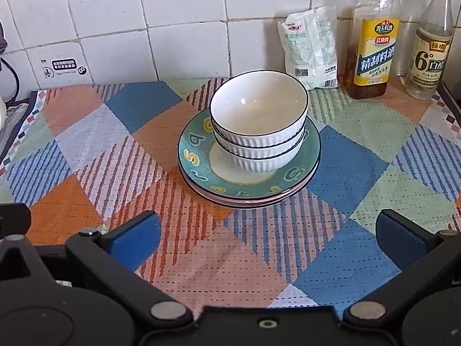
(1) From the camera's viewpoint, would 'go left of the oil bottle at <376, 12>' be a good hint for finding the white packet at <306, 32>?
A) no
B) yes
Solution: B)
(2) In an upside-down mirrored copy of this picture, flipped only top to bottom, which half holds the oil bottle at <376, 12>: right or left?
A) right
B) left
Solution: A)
